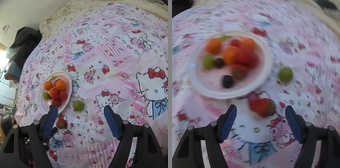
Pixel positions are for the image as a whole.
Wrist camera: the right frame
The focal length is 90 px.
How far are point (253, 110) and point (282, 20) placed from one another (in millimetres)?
352

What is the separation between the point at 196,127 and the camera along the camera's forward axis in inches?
4.65

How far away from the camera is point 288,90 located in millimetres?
175

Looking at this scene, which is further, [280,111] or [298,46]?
[298,46]

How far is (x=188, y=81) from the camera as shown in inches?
6.01

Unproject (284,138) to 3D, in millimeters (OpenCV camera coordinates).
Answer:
(49, 96, 126)

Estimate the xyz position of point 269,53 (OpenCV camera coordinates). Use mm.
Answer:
(31, -70, 189)

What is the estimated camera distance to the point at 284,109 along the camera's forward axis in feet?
0.501

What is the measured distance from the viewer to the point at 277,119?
0.467 feet

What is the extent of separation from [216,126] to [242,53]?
0.129 meters

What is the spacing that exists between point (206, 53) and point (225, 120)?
0.186 m

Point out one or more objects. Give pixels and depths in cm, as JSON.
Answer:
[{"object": "white plate", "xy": [264, 72], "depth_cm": 16.8}, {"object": "strawberry", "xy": [261, 107], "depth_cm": 13.6}]

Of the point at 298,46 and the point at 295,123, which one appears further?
the point at 298,46

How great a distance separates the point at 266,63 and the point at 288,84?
65 millimetres

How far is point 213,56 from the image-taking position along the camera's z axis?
0.194 m

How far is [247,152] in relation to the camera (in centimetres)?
10.4

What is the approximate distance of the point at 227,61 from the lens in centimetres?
16.9

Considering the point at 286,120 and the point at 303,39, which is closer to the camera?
the point at 286,120
